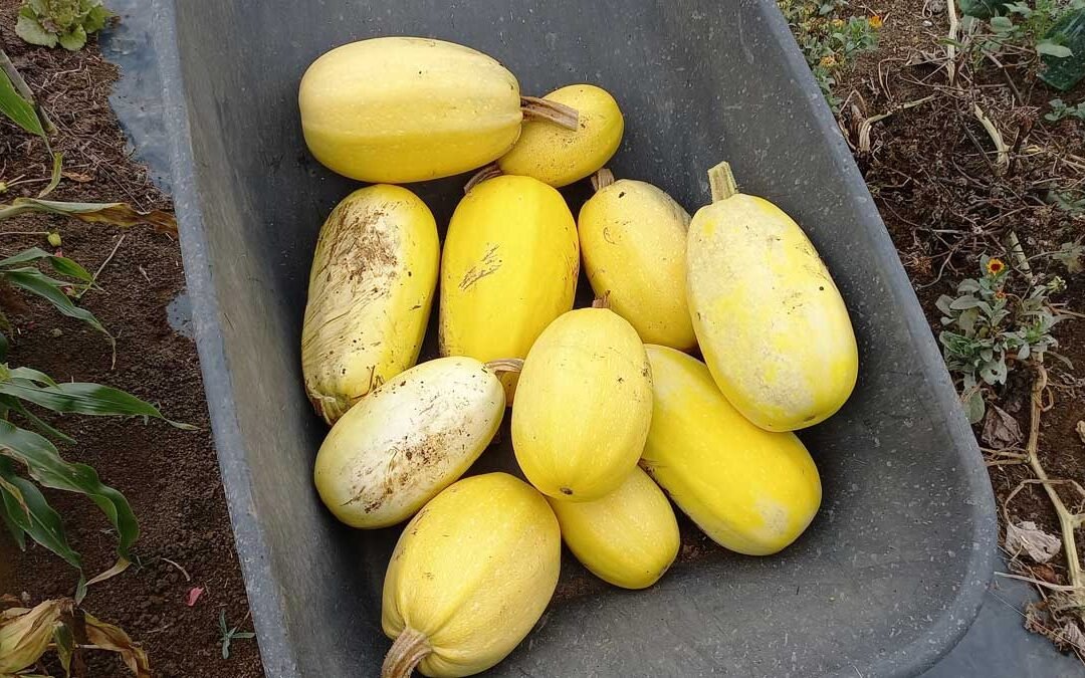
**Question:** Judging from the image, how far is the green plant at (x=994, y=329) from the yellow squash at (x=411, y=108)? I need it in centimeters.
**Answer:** Around 73.3 cm.

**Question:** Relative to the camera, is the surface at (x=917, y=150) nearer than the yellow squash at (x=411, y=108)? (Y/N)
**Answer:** N.

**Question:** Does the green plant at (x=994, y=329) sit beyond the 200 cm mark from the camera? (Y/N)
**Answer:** N.

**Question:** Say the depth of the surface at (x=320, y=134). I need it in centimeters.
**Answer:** That's 107.3 cm.

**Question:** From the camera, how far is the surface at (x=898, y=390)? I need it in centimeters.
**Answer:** The depth is 96.0 cm.

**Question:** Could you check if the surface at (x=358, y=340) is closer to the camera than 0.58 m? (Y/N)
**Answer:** N.

